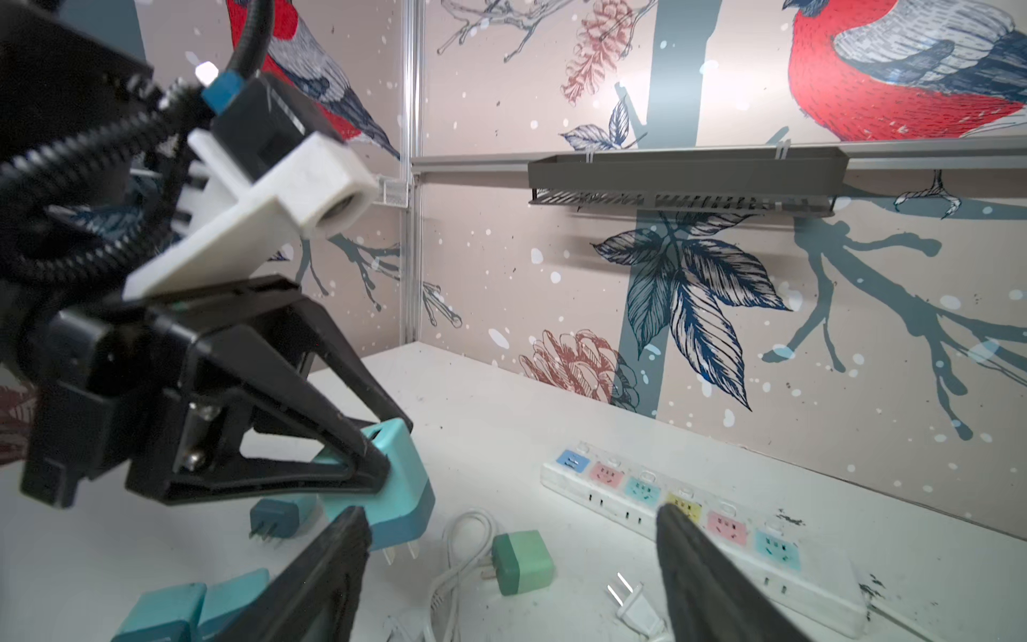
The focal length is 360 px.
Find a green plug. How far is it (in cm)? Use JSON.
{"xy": [522, 560], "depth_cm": 31.5}
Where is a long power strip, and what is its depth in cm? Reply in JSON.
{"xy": [804, 573], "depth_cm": 32.1}
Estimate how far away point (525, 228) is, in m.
0.784
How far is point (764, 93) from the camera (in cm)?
53.9
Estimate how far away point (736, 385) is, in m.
0.606
